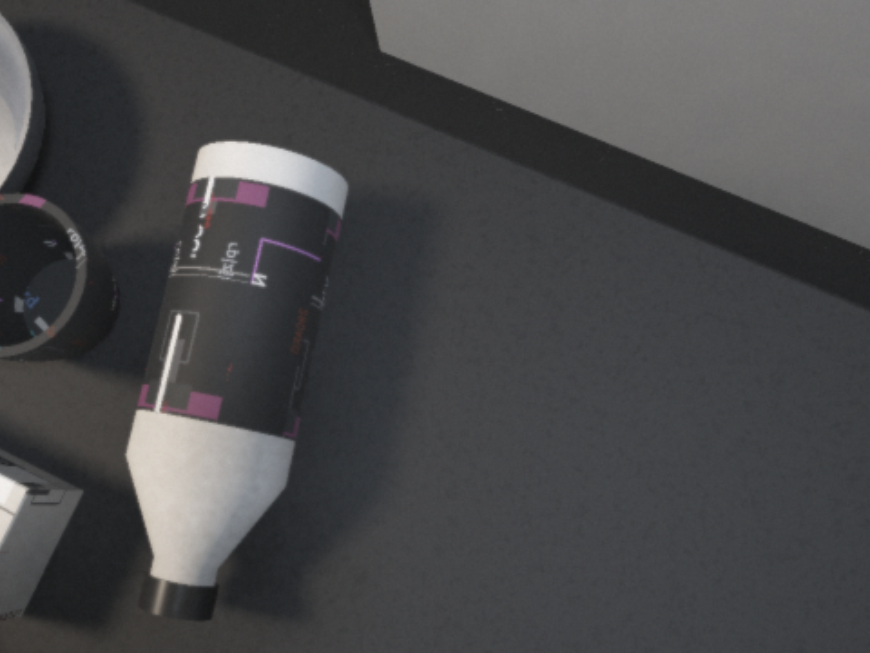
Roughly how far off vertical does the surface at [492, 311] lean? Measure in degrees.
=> 90 degrees
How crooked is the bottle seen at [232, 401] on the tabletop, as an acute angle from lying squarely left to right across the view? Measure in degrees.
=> 80 degrees
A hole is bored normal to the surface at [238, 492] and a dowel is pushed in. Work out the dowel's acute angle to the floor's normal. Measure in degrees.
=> 51 degrees
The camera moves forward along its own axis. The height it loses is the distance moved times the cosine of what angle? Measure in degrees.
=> 11 degrees
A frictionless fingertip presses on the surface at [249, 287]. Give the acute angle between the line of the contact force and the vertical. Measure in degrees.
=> 18 degrees
